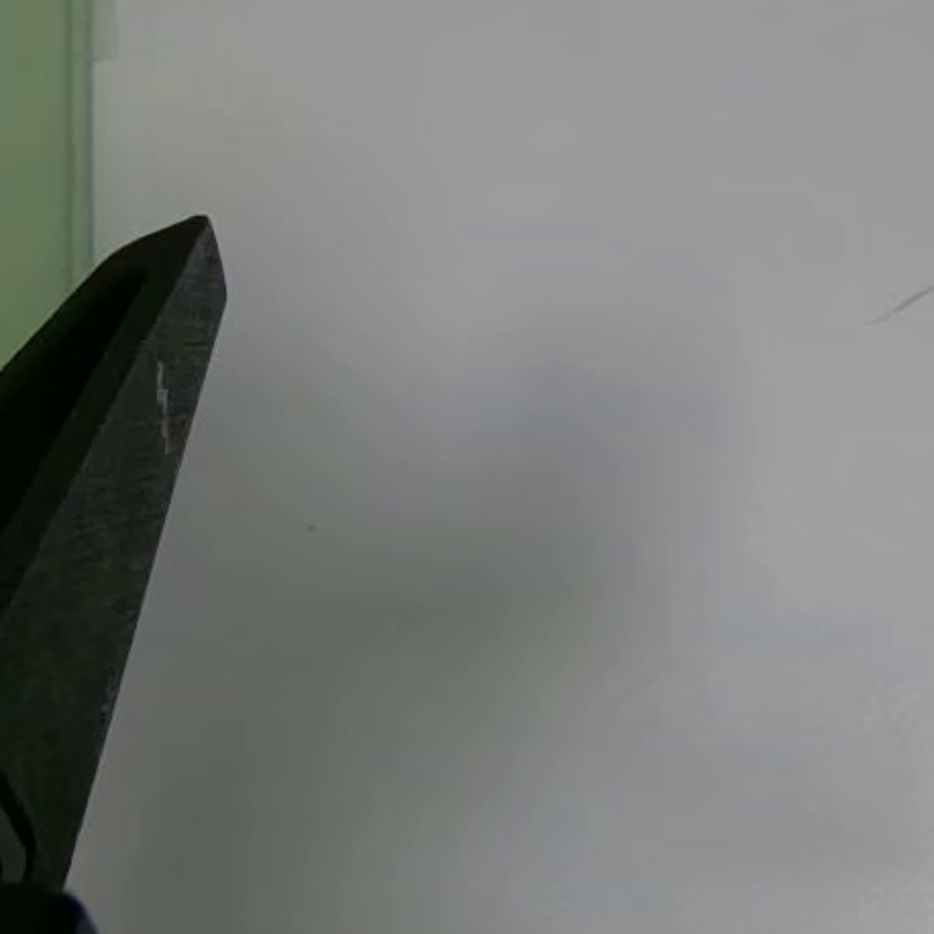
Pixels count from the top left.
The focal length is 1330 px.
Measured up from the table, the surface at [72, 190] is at 0 mm.
